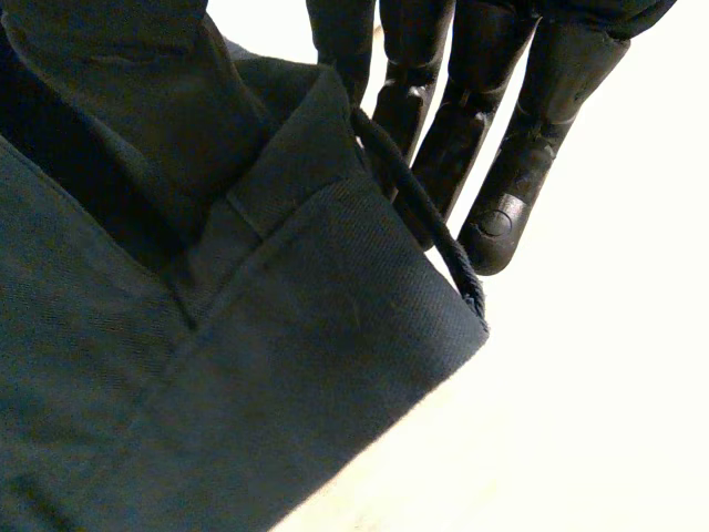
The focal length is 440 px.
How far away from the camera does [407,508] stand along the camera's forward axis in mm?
581

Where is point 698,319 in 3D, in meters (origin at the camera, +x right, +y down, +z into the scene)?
(0.471, 0.078, 0.586)

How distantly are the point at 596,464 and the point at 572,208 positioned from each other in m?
0.373

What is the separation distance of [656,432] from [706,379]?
9.7 centimetres

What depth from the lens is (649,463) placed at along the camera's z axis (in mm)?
535

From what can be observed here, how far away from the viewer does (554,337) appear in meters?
0.621

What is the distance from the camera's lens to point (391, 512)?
0.584 m

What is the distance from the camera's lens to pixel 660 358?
1.895ft

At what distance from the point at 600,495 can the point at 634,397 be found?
13.2cm

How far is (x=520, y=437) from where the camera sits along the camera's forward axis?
0.581 m

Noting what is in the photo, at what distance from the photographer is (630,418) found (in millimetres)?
558

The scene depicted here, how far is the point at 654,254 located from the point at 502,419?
33.0 cm

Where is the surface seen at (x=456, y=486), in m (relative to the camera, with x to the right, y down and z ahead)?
(0.142, 0.298, 0.577)

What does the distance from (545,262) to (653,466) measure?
29.5cm

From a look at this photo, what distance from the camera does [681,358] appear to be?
57.2 centimetres

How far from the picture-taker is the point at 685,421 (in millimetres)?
544

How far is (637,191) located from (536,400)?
36.6 centimetres

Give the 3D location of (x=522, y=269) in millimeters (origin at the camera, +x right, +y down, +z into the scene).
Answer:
(265, 12, 672)
